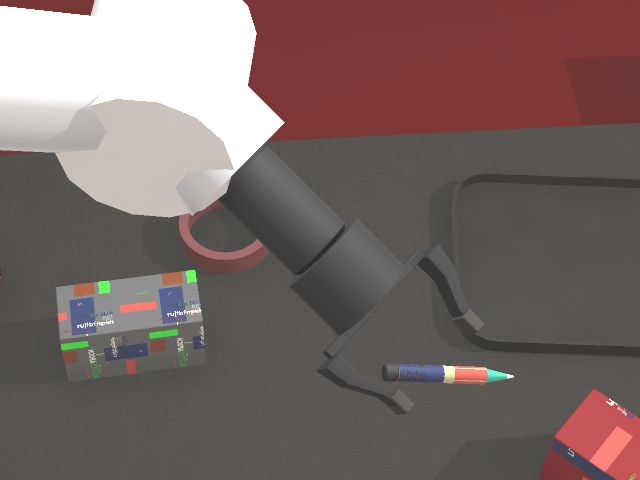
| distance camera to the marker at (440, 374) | 0.9 m |
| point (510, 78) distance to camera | 2.4 m |
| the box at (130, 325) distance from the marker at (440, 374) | 0.4 m |
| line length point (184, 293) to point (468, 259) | 0.3 m |
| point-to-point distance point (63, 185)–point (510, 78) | 1.2 m |
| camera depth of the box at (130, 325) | 1.2 m |
